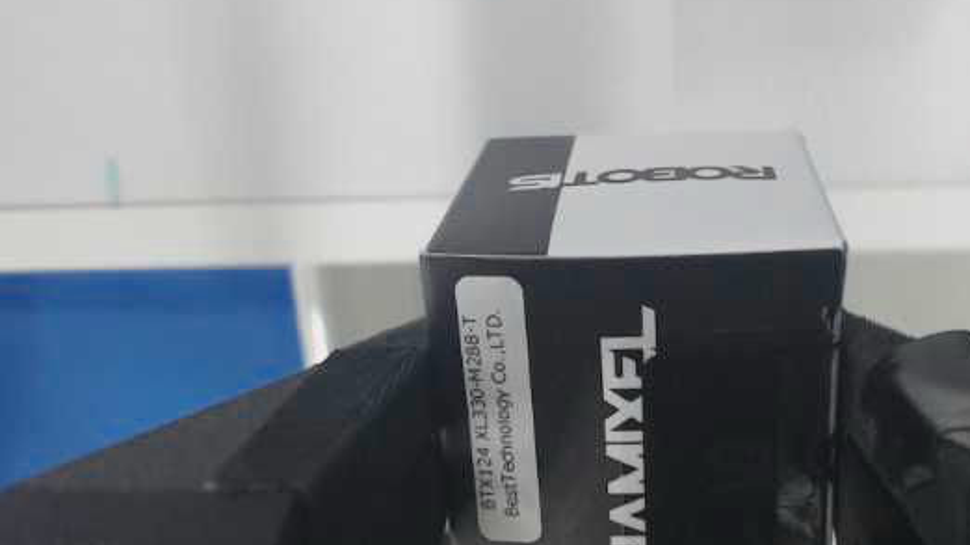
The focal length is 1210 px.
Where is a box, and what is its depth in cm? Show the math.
Location: (634, 294)
Edge pixels: (441, 410), (833, 403)
Apparent span = sqrt((833 - 441)**2 + (410 - 403)**2) = 392 px
Real span ~ 4.4 cm
Distance = focal length * real span / apparent span = 1210 * 4.4 / 392 = 13.6 cm
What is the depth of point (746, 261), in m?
0.127
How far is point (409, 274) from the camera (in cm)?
36.1
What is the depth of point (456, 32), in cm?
26.1
